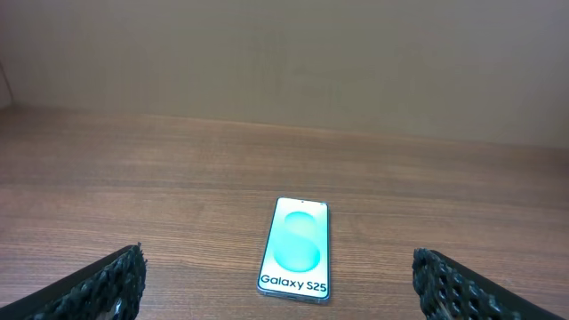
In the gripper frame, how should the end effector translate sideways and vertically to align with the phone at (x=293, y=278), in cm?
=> right: 0.9 cm; down: 15.5 cm
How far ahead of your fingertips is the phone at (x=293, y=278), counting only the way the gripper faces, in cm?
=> 13.1 cm
